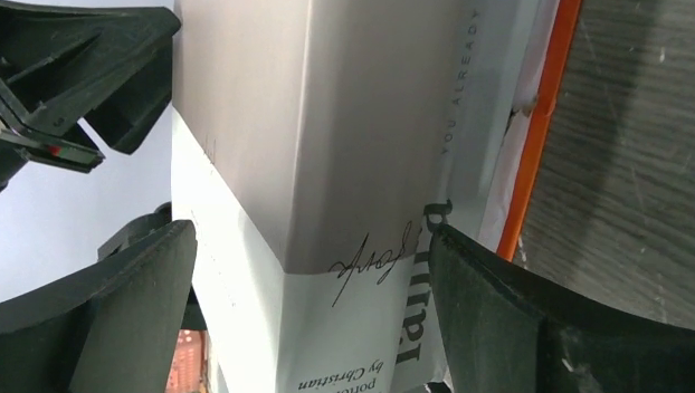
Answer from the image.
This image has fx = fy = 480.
Prompt: Find the distance between the spot at (9, 295) and the camera. (in cm) Roughly is fine. Reply in plain English.
Response: About 61 centimeters from the camera.

Prompt: how far behind the spot at (456, 322), depth-wise, is the spot at (218, 233)? (in cm) Roughly is fine. Reply in plain English.
Response: Around 5 centimeters deeper.

Prompt: Is the spot at (570, 6) more than 7 centimeters from where the picture was taken? Yes or no?
Response: Yes

Prompt: Check if the spot at (641, 54) is closer to camera than the spot at (349, 136). Yes or no?
Response: No

Prompt: Camera-to-spot at (510, 255) range? (in cm) Roughly is fine. Reply in plain English.
Response: 20 centimeters.

Prompt: how far away is the spot at (641, 54) from the spot at (456, 322)
(in cm) Roughly is fine. Reply in plain English.
Response: Somewhere around 10 centimeters.

Prompt: I'd like to know the distance between the spot at (9, 295) and the spot at (349, 136). (in cm) Roughly is fine. Reply in plain English.
Response: approx 68 centimeters

